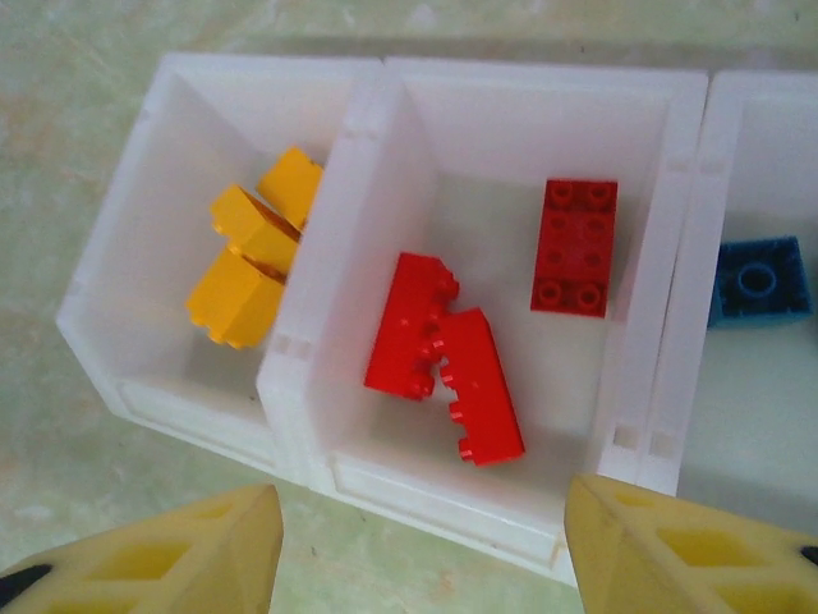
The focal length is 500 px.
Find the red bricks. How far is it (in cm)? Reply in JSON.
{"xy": [442, 351], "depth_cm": 21.7}
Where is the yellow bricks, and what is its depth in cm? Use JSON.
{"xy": [249, 256], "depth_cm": 25.1}
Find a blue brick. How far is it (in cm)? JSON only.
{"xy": [761, 283], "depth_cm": 19.7}
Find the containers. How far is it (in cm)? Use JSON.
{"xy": [537, 70], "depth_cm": 18.3}
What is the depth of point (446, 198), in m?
0.263
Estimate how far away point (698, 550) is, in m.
0.071
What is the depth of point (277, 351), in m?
0.185
